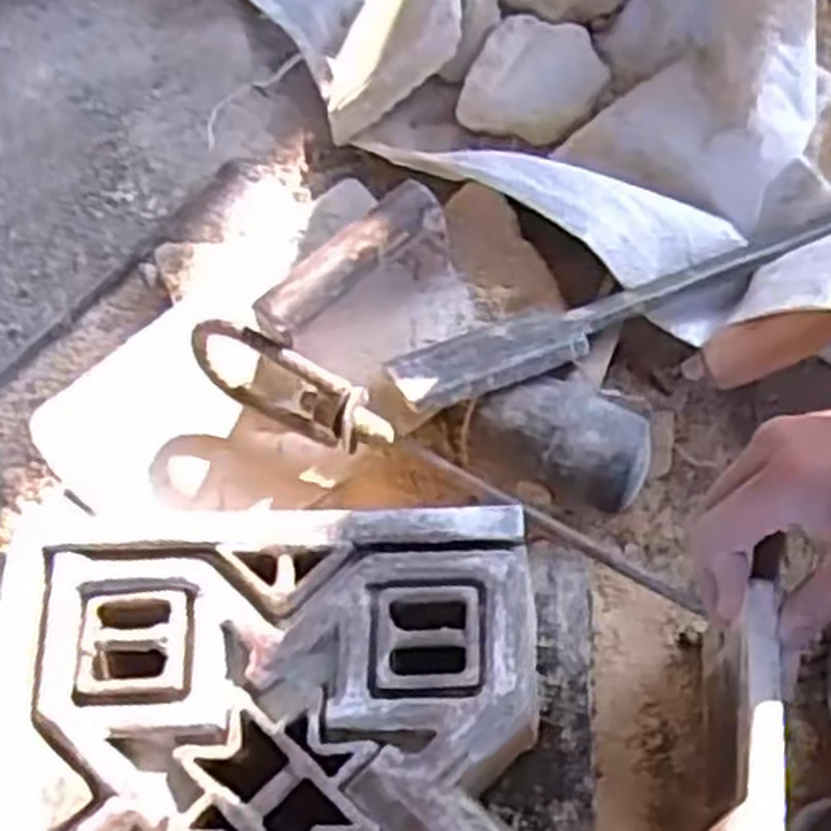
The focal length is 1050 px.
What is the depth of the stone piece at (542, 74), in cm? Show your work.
Endpoints: (463, 81), (609, 81)
True size ≈ 8.7 cm
Size in pixels = 609 - 463 = 146 px
Distance from the camera = focal length · true size / size in pixels = 1050 · 8.7 / 146 = 62.6 cm
